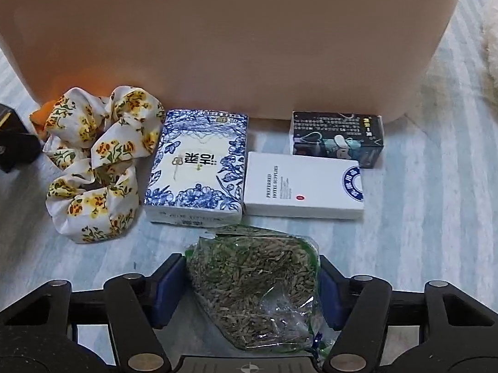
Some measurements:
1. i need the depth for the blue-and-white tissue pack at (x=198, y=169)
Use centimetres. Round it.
16 cm
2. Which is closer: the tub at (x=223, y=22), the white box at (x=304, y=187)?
the tub
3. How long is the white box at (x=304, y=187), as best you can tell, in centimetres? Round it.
6 cm
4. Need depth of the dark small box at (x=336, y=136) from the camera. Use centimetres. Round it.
18 cm
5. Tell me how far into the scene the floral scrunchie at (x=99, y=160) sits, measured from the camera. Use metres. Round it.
0.15 m
